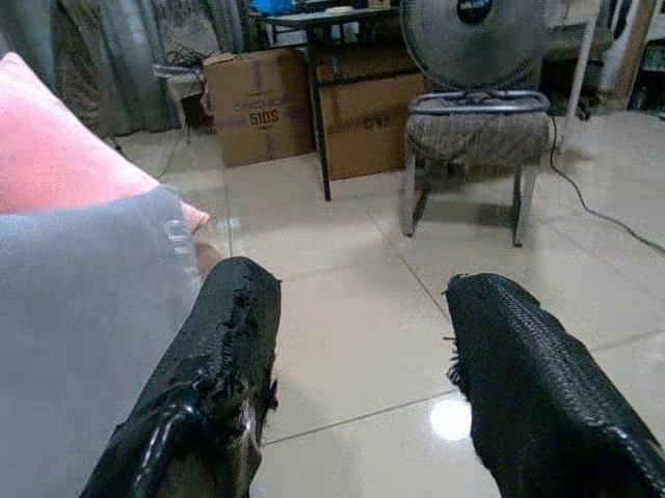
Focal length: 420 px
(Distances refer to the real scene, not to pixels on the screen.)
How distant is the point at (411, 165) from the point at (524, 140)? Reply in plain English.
It's about 33.0 centimeters.
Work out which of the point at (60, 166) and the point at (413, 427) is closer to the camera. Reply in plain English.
the point at (60, 166)
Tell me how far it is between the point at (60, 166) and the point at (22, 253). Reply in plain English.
That's roughly 39.3 centimeters.
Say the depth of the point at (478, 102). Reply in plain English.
It's about 133.3 centimeters away.
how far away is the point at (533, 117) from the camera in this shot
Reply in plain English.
The point at (533, 117) sits about 117.7 centimeters away.
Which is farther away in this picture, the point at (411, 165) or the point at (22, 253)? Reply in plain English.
I think the point at (411, 165).
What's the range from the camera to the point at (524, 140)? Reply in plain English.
Approximately 117.3 centimeters.
